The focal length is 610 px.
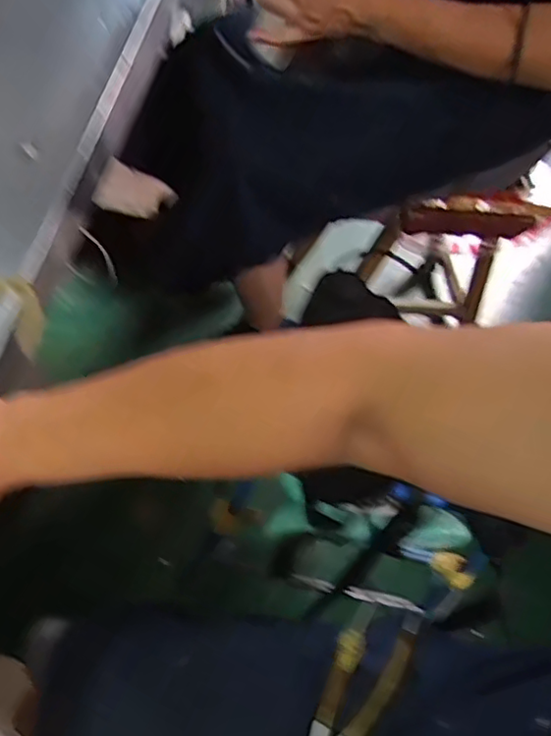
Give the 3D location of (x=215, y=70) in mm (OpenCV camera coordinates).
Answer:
(-93, -425, 927)

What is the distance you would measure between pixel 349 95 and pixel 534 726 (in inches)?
32.21

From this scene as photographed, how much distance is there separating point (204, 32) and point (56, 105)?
0.364m

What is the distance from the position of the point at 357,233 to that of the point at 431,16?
29.7 centimetres

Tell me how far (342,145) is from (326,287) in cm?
36.7

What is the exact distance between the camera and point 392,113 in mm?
919

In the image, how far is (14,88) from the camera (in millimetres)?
592

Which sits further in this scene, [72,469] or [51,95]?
[51,95]

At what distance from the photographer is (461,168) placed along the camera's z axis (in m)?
0.997

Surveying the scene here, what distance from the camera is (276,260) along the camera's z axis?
1040 mm

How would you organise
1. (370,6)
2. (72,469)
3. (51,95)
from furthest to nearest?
1. (370,6)
2. (51,95)
3. (72,469)

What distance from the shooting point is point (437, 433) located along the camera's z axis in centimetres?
30.6

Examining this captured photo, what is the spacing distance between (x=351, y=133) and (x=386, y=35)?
0.553ft

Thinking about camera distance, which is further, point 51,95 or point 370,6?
point 370,6

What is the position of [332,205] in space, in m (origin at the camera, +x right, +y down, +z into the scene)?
(0.089, -0.267, 1.077)

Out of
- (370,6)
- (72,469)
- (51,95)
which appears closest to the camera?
(72,469)

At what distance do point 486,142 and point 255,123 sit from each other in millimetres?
342

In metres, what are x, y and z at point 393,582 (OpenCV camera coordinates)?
(0.188, 0.353, 0.986)

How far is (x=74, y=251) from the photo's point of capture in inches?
47.75

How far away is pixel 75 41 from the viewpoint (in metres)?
0.644

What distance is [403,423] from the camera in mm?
315

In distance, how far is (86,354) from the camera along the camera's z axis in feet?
4.043
